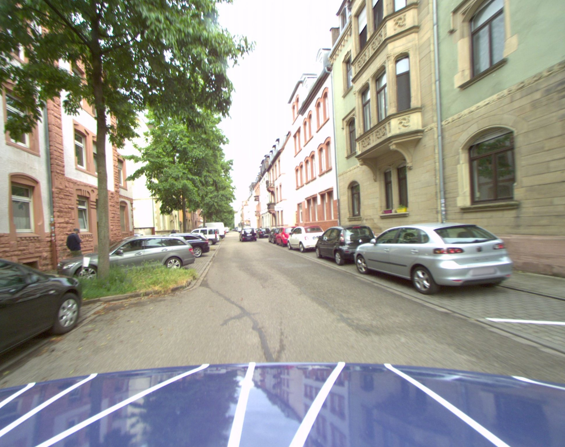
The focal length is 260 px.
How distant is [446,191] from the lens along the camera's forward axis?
9.39 metres

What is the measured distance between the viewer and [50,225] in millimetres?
10245

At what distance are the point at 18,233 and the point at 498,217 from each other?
52.0 feet

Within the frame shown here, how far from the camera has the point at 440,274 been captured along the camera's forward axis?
5373 mm

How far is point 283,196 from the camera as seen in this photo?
35104mm

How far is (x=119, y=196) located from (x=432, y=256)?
18671 millimetres

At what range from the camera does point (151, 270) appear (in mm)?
7517

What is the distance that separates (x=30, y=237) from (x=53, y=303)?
8.70 metres

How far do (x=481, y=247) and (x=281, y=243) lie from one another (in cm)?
1521

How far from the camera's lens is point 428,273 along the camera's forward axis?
5604 mm

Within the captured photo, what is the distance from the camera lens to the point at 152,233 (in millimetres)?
25122

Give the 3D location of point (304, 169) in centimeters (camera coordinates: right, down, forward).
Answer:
(180, -503, 2524)

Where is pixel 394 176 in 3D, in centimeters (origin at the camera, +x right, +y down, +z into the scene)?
(459, -195, 1182)

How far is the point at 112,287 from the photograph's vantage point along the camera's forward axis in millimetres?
6232

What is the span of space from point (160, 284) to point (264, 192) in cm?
4756

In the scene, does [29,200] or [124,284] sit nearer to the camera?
[124,284]

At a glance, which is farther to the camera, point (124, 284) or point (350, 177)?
point (350, 177)

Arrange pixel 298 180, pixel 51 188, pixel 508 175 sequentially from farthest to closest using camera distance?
pixel 298 180 → pixel 51 188 → pixel 508 175

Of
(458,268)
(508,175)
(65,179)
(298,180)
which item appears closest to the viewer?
(458,268)

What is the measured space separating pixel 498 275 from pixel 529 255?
251cm

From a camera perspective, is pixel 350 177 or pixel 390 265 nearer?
pixel 390 265

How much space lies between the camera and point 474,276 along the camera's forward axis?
530 cm

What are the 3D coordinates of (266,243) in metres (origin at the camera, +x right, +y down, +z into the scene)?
(-1.74, 1.95, 25.50)
